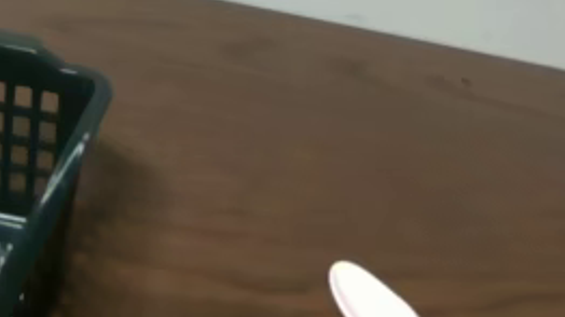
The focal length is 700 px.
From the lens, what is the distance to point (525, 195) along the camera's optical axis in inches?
18.10

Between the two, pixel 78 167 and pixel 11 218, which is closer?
pixel 78 167

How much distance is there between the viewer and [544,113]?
0.563 meters

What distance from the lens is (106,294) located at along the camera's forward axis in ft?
1.051

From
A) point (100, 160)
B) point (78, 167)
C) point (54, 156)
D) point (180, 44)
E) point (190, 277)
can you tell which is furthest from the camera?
point (180, 44)

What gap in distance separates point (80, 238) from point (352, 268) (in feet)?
0.441

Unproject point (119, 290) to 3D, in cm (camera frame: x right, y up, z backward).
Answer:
(-7.4, -6.0, -32.3)

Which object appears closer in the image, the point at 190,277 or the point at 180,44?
the point at 190,277

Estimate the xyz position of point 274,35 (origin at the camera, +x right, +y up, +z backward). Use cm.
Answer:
(-0.6, 10.2, -57.2)

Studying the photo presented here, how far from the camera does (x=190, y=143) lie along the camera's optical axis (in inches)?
16.79

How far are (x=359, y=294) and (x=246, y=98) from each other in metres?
0.186

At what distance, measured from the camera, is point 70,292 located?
0.316 meters

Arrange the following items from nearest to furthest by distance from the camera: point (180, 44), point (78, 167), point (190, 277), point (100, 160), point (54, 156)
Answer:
point (78, 167)
point (54, 156)
point (190, 277)
point (100, 160)
point (180, 44)

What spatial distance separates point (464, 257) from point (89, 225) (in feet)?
0.667

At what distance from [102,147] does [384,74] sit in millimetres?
250

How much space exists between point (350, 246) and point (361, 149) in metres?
0.098

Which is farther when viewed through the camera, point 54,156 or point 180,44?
point 180,44

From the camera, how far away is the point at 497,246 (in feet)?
1.349

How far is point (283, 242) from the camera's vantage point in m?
0.375

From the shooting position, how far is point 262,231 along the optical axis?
377mm

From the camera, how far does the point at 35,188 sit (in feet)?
1.075

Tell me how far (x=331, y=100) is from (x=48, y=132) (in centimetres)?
24.0

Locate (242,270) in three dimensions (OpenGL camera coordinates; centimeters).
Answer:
(-2.0, -5.5, -35.0)
